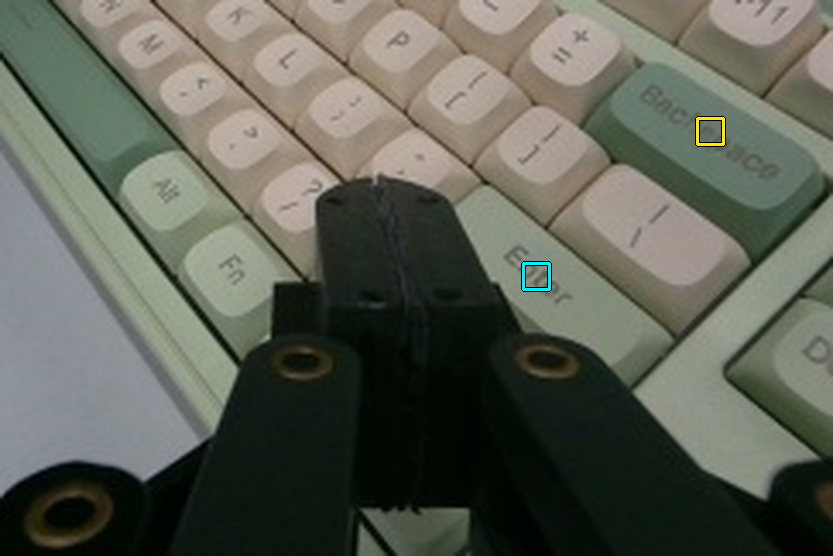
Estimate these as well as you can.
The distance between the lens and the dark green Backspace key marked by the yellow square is 125 millimetres.
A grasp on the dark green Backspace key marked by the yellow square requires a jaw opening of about 18 millimetres.
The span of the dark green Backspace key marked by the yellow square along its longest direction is 36 millimetres.
